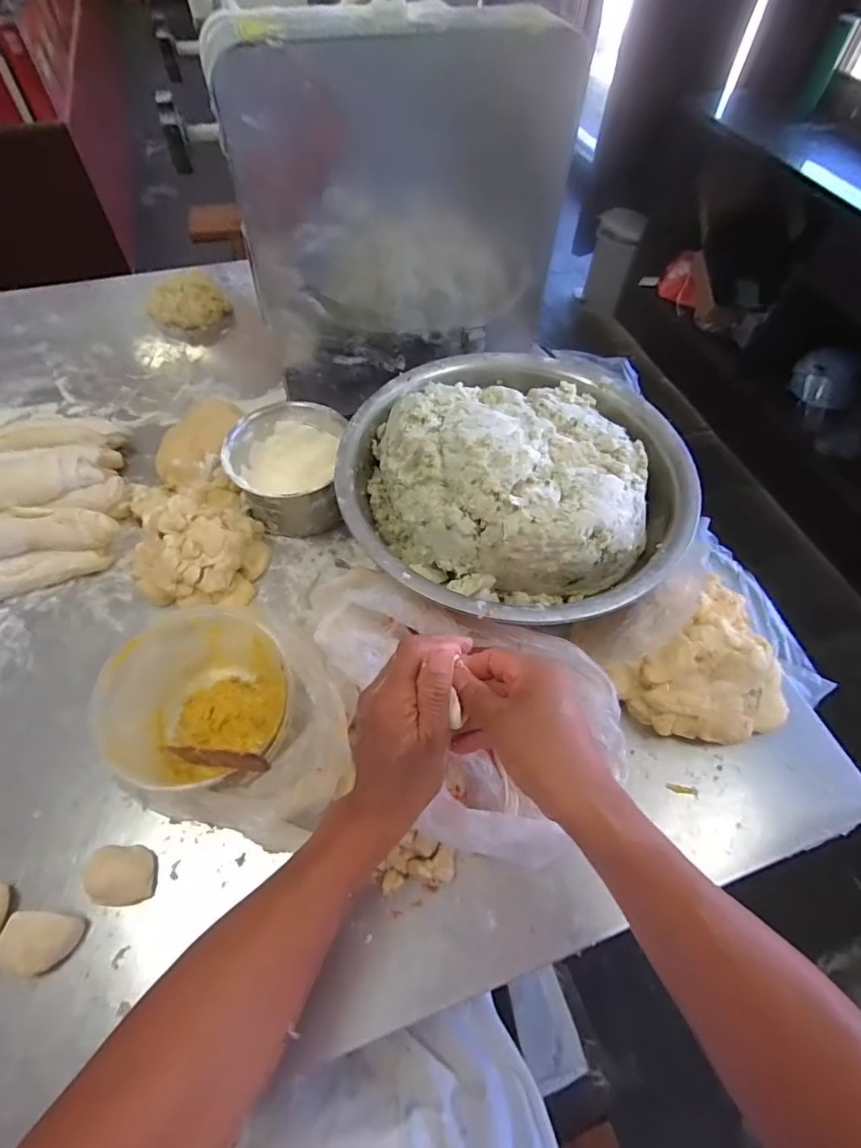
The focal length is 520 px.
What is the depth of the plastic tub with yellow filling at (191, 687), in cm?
50.0
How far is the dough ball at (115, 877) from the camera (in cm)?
44.7
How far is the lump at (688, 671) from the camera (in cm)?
51.9
